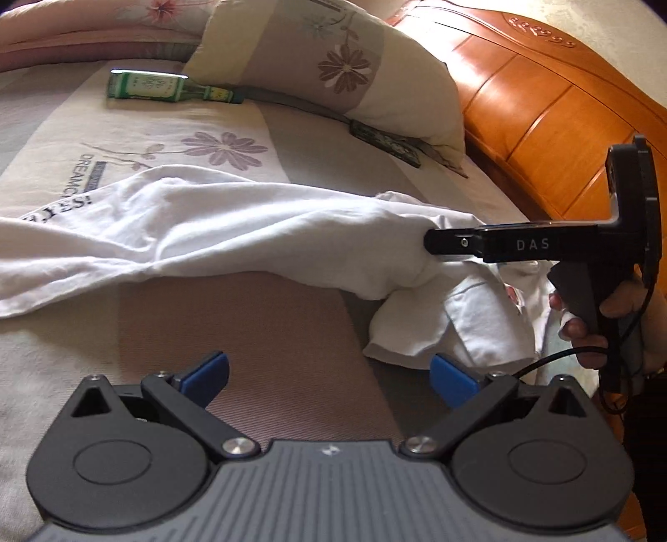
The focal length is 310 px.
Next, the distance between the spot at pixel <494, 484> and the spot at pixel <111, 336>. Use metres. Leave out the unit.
0.200

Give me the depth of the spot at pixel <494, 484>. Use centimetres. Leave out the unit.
4.4

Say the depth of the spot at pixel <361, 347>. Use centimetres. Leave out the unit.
23.1

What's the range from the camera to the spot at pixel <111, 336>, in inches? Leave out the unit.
6.1

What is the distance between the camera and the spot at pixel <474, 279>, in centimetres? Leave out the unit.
20.8

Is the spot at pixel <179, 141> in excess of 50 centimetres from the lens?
Nope

